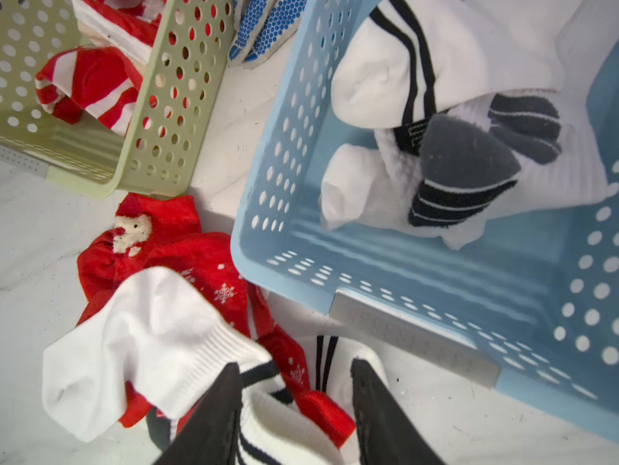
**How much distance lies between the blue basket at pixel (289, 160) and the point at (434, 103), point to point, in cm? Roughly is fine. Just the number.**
10

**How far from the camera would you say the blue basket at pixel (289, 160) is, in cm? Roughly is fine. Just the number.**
18

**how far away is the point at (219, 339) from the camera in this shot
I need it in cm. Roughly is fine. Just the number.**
18

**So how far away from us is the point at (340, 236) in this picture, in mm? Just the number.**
218

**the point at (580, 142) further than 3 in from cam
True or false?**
true

